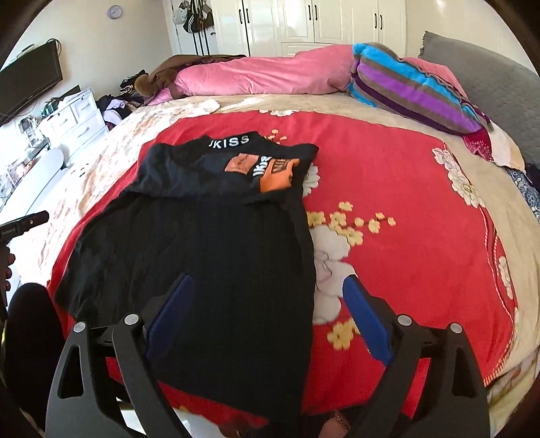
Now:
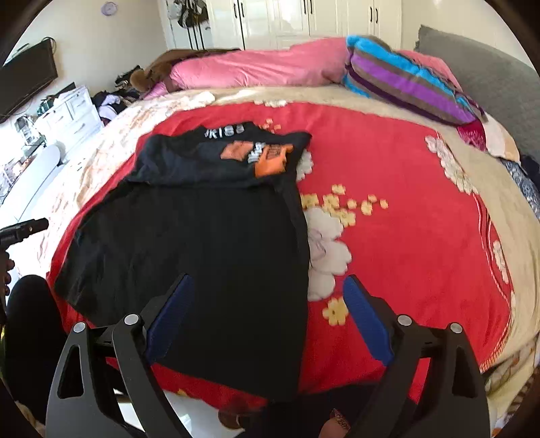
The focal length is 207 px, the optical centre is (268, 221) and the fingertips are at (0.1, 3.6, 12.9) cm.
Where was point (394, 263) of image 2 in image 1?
[400, 284]
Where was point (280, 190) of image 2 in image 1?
[286, 207]
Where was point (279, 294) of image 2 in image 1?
[284, 317]
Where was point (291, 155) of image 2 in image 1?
[297, 169]
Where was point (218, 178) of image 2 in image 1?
[221, 192]
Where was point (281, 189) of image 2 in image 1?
[287, 206]
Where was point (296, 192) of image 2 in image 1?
[302, 209]
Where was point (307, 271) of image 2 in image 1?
[312, 294]
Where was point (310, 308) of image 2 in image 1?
[315, 332]
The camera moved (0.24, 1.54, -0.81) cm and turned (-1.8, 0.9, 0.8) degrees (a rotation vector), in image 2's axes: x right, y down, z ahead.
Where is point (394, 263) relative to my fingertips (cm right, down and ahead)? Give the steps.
In image 1: (400, 284)
Lens distortion: too large to triangulate
Depth ~ 21.5 cm
Right of the camera ~ 15.4 cm
Down from the camera ~ 5.1 cm
From the fingertips = (right, down, depth) - fingertips = (15.4, 5.1, 21.5) - (0.1, 3.6, 12.9) = (15.3, 1.5, 8.6) cm
Would the fingertips close on that exact spot? no
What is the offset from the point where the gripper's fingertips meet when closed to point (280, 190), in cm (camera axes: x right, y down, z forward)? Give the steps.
In image 1: (286, 207)
Lens distortion: small
Without the rotation = (286, 207) rotated by (1.8, -0.9, -0.8) degrees = (283, 200)
Disparity in y = 200 - 190 = 10 px
Pixels from centre = 200 - 221 = -21 px
Depth = (focal length * move down - pixels from centre * move ahead) / disparity = (207 * 1.54 - (-21) * (-0.81)) / 10 = (318.78 - 17.01) / 10 = 301.77 / 10 = 30.2 cm
Right of the camera ~ 1.9 cm
Down from the camera ~ -4.5 cm
From the fingertips = (right, down, depth) - fingertips = (1.9, -4.5, 30.2) - (0.1, 3.6, 12.9) = (1.8, -8.1, 17.3) cm
Would the fingertips close on that exact spot? no
